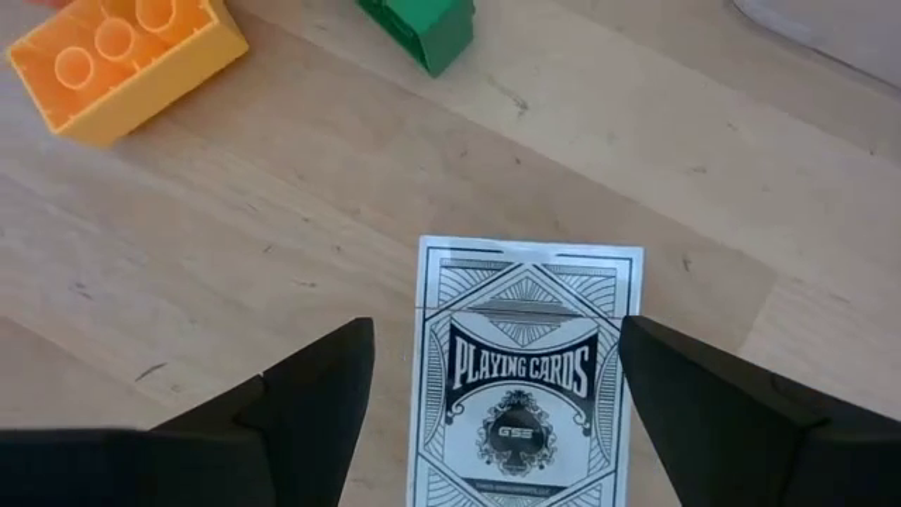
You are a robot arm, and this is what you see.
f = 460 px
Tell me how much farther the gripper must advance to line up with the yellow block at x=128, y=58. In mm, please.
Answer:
55 millimeters.
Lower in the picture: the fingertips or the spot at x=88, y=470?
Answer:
The spot at x=88, y=470.
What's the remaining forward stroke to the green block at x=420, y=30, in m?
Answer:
0.042 meters.
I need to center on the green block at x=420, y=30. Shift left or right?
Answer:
Left.
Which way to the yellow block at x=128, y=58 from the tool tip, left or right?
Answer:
Left.
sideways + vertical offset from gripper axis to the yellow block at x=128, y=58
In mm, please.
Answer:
Left 111 millimeters and up 64 millimeters.
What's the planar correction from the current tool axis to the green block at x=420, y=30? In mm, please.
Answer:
Left 20 millimeters and up 70 millimeters.
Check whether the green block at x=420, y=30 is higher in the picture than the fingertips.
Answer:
Yes.
